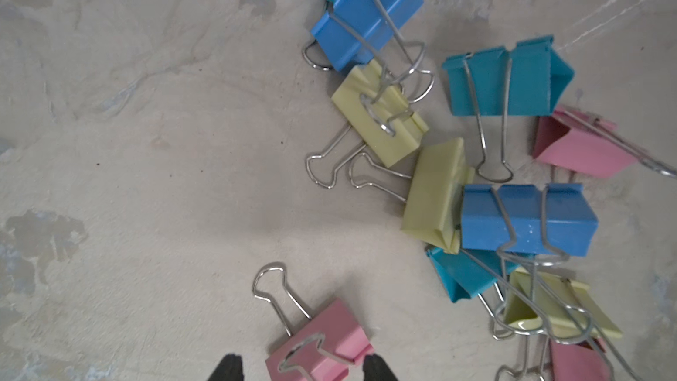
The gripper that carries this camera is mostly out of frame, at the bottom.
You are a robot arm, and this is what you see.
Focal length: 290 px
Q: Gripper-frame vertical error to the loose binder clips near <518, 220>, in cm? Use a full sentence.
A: The TCP, moving up or down in the end effector's frame to center on the loose binder clips near <518, 220>, needs to go 2.1 centimeters up.
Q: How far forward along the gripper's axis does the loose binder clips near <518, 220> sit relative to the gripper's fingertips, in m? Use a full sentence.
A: The forward distance from the fingertips along the gripper's axis to the loose binder clips near <518, 220> is 0.060 meters.
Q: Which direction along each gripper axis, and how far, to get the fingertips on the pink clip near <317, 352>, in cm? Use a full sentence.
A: In the gripper's own frame, the offset from the fingertips to the pink clip near <317, 352> is 0.6 centimeters right, 4.1 centimeters down and 4.1 centimeters forward.
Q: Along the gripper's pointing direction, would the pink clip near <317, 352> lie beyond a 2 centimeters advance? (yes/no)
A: Yes
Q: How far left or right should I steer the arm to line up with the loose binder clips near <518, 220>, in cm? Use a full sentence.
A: Seen from the wrist camera, the loose binder clips near <518, 220> is offset from the fingertips by 10.0 centimeters right.
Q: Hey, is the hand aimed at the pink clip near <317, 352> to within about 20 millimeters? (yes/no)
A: No
